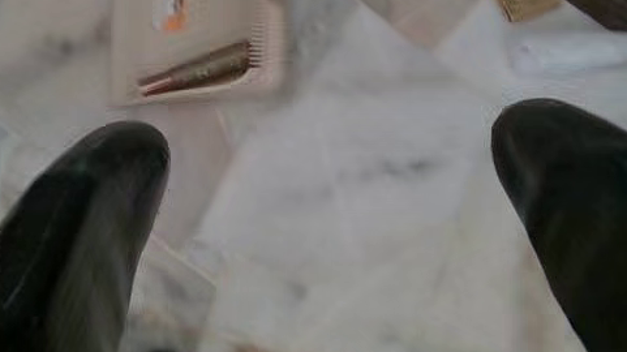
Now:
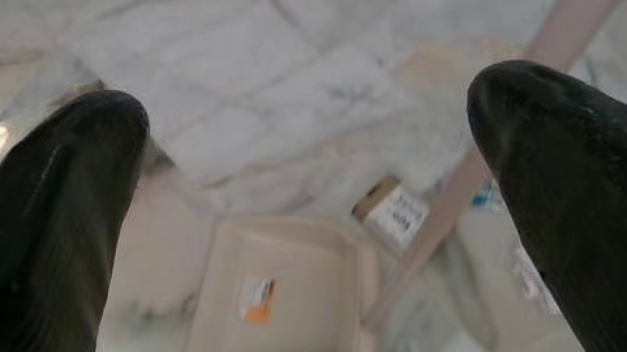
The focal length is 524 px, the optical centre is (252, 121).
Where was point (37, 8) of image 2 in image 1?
out of view
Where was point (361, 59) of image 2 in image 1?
out of view
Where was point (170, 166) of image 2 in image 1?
out of view
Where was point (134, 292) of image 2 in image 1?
[47, 27]
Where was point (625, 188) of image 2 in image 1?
on the gripper
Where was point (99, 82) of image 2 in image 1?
out of view
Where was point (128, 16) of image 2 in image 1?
out of view
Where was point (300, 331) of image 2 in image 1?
[215, 30]
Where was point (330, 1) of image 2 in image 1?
out of view
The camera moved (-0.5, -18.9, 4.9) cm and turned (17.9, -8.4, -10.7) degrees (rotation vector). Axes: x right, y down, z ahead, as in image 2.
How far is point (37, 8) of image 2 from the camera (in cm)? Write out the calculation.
In image 1: out of view, so can't triangulate
Estimated depth ≈ 107.0 cm
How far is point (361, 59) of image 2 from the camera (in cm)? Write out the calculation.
In image 1: out of view, so can't triangulate
Estimated depth ≈ 103.6 cm
